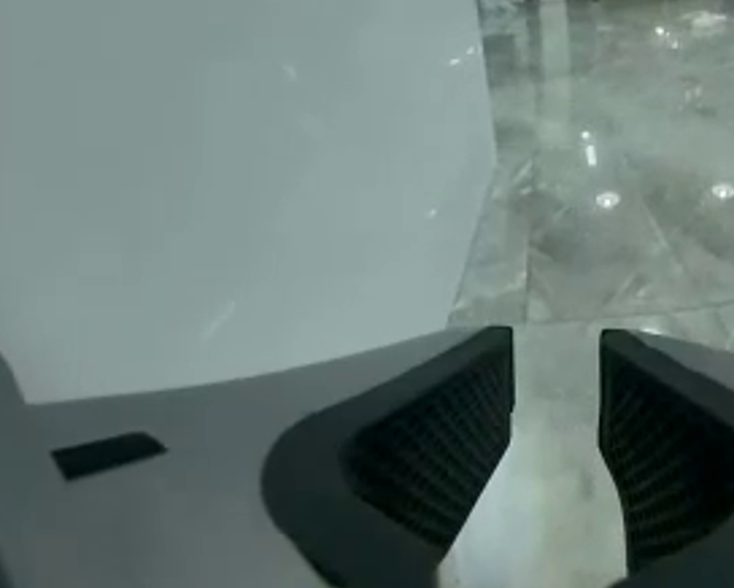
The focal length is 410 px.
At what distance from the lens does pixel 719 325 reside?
34.8 cm

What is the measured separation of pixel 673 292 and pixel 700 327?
0.198 feet

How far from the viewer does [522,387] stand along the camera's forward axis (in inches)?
16.53

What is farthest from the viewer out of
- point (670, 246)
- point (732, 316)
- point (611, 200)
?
point (611, 200)

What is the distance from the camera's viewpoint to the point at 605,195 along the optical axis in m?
0.565

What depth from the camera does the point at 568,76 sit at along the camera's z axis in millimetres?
980

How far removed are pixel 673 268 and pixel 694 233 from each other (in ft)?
0.262

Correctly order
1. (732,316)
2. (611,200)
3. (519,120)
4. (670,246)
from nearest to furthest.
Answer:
(732,316) < (670,246) < (611,200) < (519,120)

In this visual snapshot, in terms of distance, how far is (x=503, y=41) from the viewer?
4.819ft

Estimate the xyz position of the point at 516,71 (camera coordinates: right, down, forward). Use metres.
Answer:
(0.437, -0.695, 1.119)

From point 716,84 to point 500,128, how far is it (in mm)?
614

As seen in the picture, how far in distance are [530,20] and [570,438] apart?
84.72 inches

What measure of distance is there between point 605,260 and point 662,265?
76 millimetres

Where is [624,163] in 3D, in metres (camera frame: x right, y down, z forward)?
(0.444, -0.212, 0.604)

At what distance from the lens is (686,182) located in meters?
0.506

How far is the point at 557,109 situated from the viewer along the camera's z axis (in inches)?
33.02

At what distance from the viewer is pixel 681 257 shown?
42.6cm

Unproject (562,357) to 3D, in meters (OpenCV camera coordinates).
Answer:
(0.196, 0.078, 0.420)

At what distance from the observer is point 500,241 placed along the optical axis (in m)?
0.585

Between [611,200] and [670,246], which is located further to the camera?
[611,200]

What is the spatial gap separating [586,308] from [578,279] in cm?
5.1

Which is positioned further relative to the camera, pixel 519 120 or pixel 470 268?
pixel 519 120
